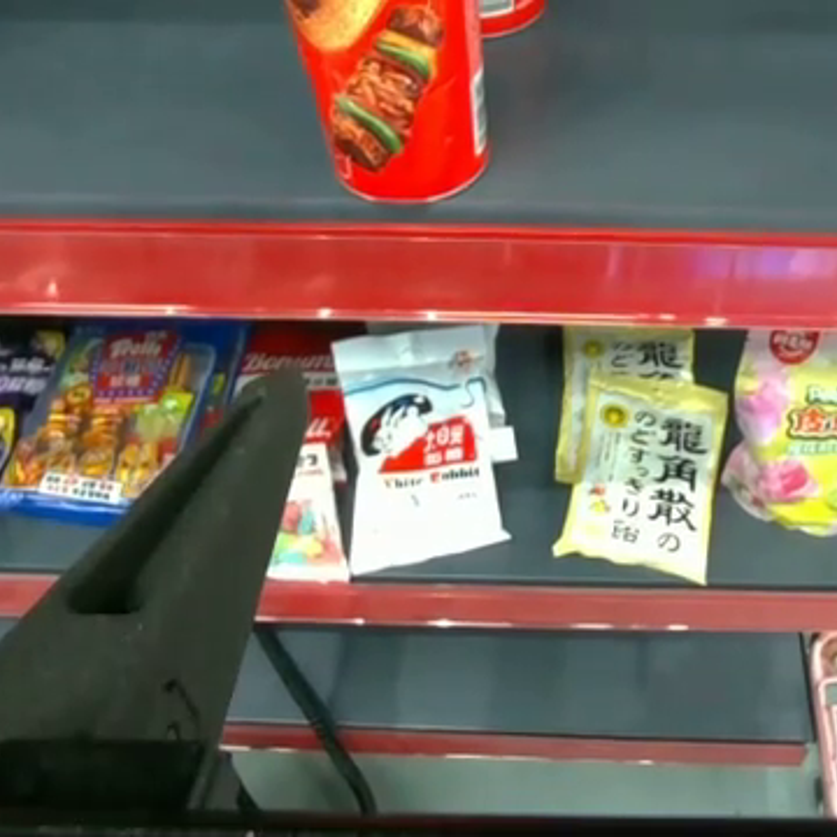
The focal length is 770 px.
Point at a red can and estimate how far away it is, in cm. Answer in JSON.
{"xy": [391, 49], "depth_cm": 25.0}
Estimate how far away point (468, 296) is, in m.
0.32
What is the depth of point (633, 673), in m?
1.03
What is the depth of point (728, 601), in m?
0.67
